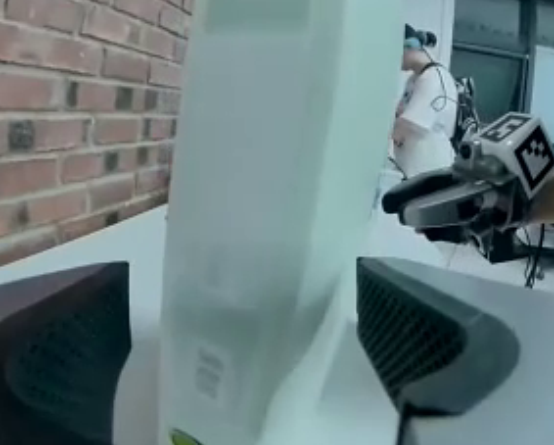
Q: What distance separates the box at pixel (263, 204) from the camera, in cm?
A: 7.2 cm.
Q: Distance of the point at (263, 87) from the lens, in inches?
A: 2.5 in.
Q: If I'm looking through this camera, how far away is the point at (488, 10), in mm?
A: 2160 mm.
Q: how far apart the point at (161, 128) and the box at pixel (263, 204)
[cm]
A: 61.0 cm.
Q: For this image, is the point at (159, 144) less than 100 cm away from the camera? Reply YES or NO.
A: YES.
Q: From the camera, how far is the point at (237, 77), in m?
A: 0.063 m.
